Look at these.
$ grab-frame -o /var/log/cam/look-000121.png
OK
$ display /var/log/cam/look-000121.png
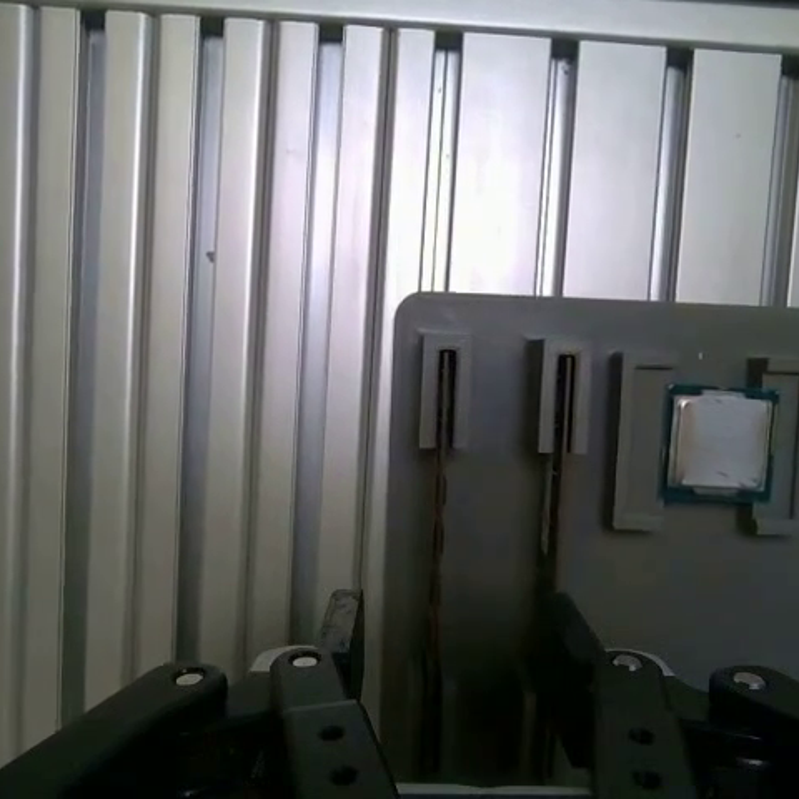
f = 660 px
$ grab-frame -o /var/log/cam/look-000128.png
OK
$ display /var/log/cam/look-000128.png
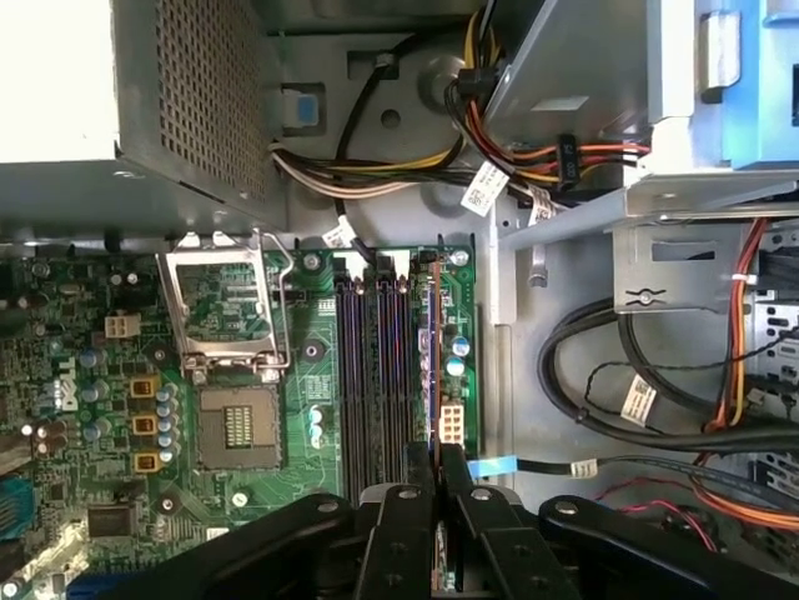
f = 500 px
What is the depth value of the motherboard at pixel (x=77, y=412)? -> ~9.6 inches
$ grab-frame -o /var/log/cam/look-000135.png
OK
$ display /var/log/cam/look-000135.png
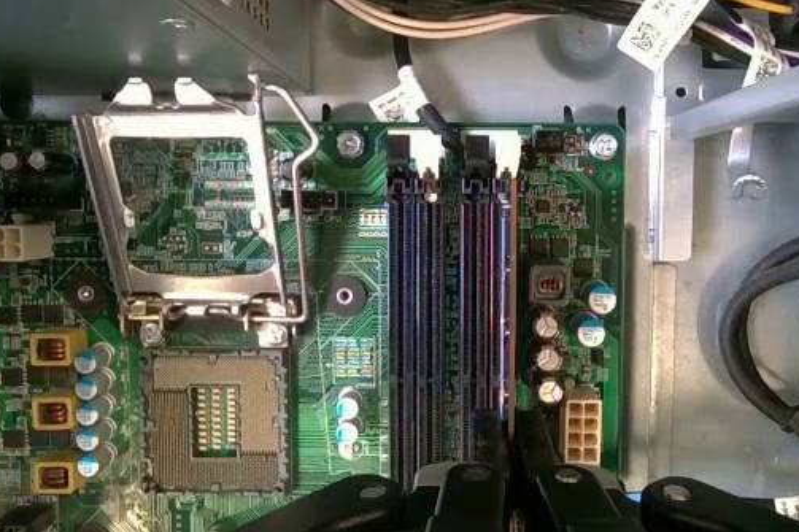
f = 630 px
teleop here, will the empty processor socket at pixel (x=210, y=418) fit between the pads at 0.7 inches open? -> no
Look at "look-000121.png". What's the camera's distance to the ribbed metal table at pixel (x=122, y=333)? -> ~8.8 inches
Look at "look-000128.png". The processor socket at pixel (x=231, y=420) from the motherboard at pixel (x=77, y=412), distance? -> ~3.1 inches
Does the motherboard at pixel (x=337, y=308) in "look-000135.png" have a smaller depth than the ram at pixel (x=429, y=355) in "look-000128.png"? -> yes
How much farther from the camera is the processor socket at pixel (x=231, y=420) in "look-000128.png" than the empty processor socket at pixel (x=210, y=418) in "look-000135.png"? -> 2.4 inches
